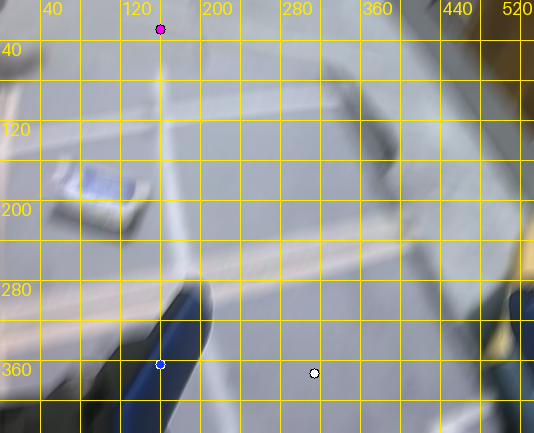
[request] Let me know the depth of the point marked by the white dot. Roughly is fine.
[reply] That's 0.21 m.
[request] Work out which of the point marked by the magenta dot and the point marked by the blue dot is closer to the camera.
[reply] the point marked by the blue dot
